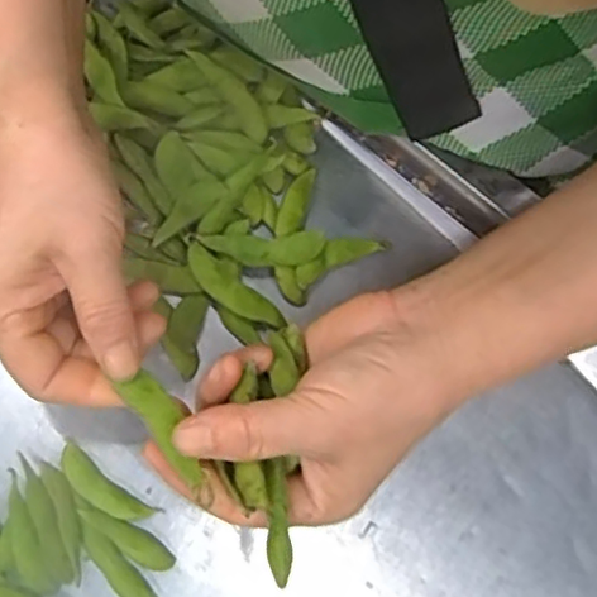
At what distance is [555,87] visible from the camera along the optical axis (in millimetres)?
346

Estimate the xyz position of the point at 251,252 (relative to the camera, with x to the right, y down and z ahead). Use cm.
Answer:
(-2.5, -2.3, 37.2)

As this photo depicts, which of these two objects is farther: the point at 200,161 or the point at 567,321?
the point at 200,161

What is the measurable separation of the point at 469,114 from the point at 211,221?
12.9cm

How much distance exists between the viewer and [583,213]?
1.008 ft

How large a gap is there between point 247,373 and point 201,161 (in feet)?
0.406

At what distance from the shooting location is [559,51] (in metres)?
0.325

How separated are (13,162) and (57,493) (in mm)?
159

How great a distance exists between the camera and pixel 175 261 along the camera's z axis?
376 millimetres

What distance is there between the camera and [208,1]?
336 mm

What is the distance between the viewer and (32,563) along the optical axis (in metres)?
0.325

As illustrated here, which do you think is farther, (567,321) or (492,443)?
(492,443)

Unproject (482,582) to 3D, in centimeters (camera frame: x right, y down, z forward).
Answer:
(7.9, 12.6, 37.3)

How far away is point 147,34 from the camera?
1.269 feet

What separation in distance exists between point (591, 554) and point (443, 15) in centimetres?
25.2

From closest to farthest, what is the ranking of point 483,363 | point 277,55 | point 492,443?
point 483,363 → point 277,55 → point 492,443

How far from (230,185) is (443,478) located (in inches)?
6.74

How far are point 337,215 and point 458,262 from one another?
0.099m

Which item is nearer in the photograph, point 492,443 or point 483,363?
point 483,363

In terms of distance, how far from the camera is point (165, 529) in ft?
1.152

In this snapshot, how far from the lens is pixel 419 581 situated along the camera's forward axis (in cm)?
36.7

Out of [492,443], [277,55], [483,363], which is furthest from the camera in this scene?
[492,443]

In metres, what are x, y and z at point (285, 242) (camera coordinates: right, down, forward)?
(-0.008, -0.029, 0.377)
